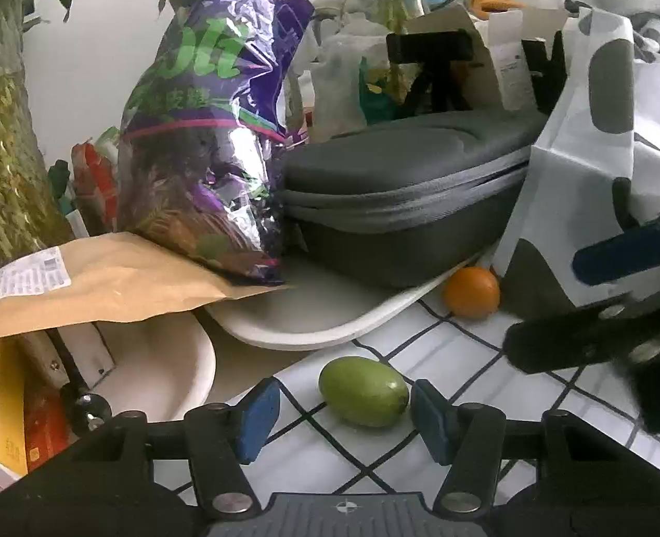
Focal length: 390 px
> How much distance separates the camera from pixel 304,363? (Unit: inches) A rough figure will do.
Estimated at 7 in.
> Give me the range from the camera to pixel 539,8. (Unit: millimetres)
It's about 299 mm away.
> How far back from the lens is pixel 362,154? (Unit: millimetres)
211 mm, roughly.
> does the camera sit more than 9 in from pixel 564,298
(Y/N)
N.
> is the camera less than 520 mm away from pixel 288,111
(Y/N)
Y.
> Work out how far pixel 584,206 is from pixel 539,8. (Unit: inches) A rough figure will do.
The distance is about 11 in.
